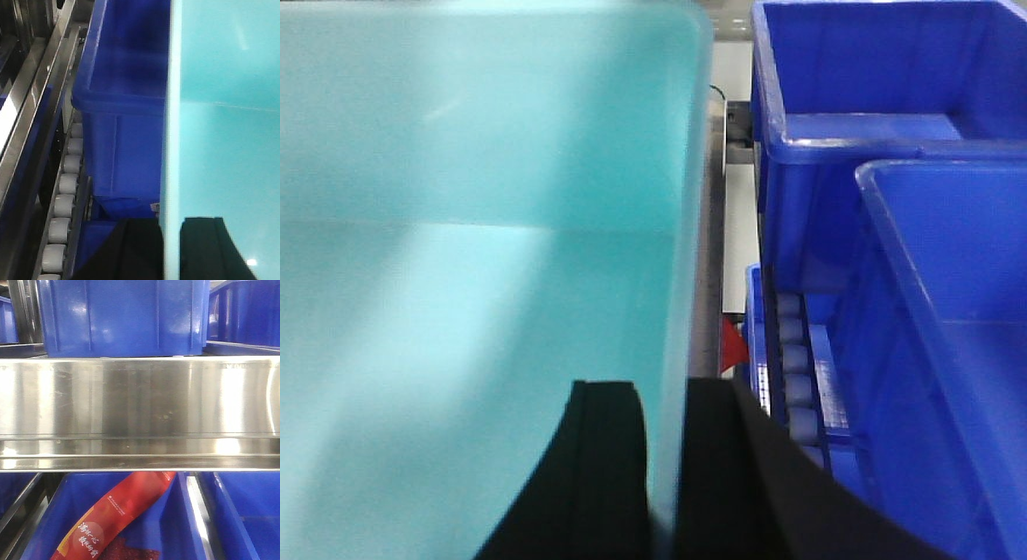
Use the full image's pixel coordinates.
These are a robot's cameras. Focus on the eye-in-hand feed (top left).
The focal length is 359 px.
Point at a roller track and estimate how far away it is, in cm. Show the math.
Location: (59, 220)
Edges: (49, 209), (82, 217)
Apparent size = √((82 - 49)² + (217 - 209)²) = 34 px
Real size ≈ 4.6 cm
Depth = focal length · real size / apparent size = 359 · 4.6 / 34 = 48.6 cm
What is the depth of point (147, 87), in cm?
67.0
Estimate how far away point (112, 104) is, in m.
0.363
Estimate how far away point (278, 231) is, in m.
0.217
